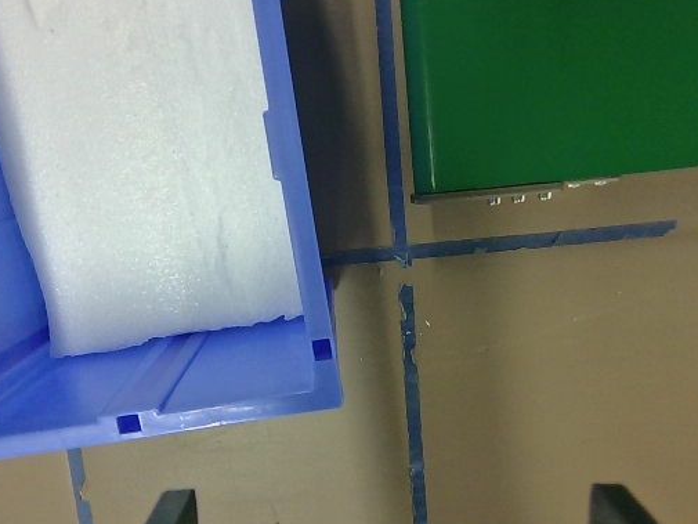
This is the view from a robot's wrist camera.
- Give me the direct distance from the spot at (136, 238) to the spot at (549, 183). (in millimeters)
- About 242 millimeters apart.
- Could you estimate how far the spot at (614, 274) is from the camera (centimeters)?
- 43.5 centimeters, roughly.
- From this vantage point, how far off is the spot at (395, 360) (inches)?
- The camera is 17.3 inches from the spot at (395, 360).
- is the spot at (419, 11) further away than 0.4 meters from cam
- nope
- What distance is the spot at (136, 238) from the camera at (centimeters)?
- That's 38.7 centimeters.
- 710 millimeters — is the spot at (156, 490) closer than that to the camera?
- yep
